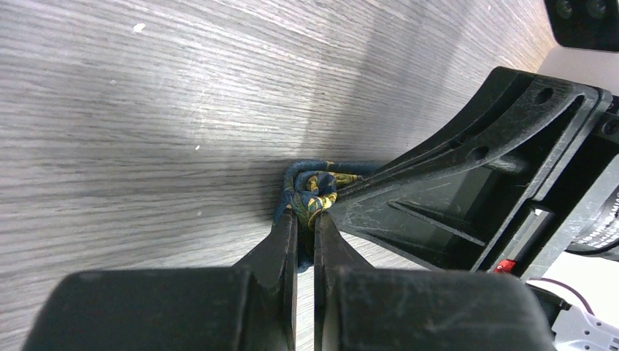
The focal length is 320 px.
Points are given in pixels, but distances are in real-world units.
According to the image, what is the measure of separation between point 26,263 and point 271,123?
100 millimetres

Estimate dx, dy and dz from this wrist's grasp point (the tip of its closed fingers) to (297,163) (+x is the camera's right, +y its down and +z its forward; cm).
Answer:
(-0.4, -2.5, 1.4)

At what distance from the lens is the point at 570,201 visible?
0.130 metres

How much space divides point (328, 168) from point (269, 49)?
72mm

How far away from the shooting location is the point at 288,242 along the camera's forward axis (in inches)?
3.95

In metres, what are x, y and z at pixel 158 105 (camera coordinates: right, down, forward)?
(-0.053, -0.025, 0.109)

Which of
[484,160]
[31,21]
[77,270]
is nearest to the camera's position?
[31,21]

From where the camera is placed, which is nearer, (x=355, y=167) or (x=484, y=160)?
(x=484, y=160)

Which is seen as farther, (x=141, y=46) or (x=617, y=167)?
(x=617, y=167)

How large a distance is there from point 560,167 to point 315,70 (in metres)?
0.113

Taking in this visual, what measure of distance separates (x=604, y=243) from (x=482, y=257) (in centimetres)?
5.9

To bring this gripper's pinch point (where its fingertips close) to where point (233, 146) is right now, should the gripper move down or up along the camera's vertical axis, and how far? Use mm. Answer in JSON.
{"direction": "up", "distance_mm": 31}

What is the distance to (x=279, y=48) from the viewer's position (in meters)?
0.133

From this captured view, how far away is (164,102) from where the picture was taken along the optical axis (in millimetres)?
110

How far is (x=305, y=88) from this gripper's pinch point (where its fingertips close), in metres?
0.060

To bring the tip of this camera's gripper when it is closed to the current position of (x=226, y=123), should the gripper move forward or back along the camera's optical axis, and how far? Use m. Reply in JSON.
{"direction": "back", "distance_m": 0.020}

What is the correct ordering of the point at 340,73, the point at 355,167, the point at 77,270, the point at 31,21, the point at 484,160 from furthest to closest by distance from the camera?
the point at 355,167, the point at 340,73, the point at 484,160, the point at 77,270, the point at 31,21

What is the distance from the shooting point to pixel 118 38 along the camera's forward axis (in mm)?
95

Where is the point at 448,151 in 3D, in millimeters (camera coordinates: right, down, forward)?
(66, -12, 150)

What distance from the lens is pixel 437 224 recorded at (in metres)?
0.152

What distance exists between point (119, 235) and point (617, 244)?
22.0 cm

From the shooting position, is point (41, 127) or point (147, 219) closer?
point (41, 127)

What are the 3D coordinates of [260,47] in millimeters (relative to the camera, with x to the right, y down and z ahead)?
(-20, -53, 127)

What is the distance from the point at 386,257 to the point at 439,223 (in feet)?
0.476

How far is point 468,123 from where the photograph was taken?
6.12 inches

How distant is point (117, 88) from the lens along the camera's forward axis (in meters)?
0.099

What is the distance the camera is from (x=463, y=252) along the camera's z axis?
0.158m
